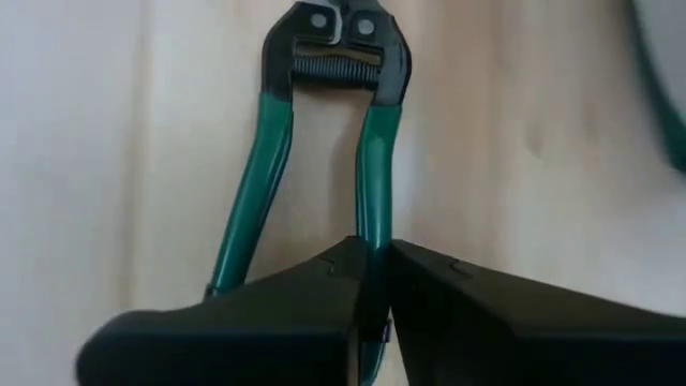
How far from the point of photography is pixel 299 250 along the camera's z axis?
0.379 ft

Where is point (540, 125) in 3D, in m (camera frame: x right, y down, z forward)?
(0.076, -0.026, 0.133)

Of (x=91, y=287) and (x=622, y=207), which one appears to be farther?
(x=622, y=207)

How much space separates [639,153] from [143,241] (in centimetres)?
18.9

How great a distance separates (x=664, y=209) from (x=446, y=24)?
11.8 cm

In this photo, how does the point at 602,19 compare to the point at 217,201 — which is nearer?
the point at 217,201

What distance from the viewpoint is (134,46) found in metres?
0.107

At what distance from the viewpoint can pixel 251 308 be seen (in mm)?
43

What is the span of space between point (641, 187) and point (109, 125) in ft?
0.648

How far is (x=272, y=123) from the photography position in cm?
10.4

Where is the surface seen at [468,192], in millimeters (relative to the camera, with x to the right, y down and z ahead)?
(46, -1, 127)

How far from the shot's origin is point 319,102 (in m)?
0.117

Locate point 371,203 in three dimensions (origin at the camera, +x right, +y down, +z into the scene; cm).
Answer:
(0.8, 0.2, 9.7)

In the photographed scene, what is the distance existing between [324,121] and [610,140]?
0.116 meters

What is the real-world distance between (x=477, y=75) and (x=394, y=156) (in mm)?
44

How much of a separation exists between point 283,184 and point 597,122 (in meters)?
0.126

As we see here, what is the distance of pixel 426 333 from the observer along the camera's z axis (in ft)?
0.219

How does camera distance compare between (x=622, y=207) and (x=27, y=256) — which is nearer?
(x=27, y=256)

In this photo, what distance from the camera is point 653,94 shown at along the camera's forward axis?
142 millimetres

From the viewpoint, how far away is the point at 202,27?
0.111 meters

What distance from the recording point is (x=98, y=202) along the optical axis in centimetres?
10.5
